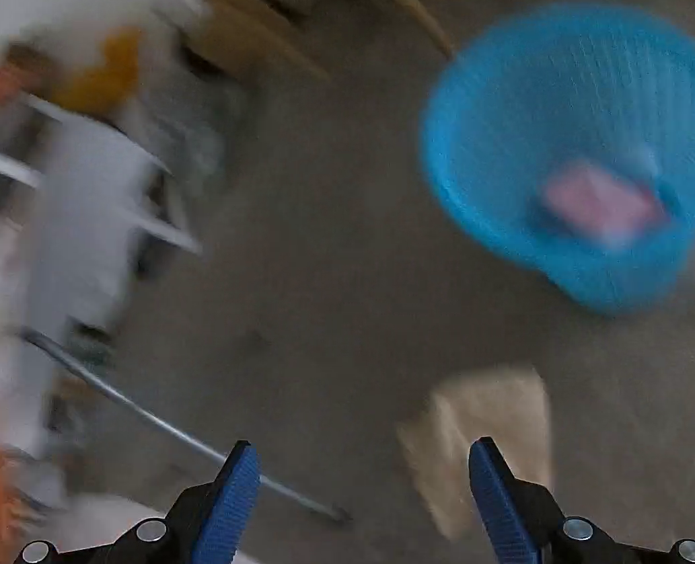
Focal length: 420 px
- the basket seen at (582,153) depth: 399 millimetres
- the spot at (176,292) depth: 1121 millimetres
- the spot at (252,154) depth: 1087 millimetres
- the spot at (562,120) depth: 377 millimetres
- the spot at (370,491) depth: 505 millimetres
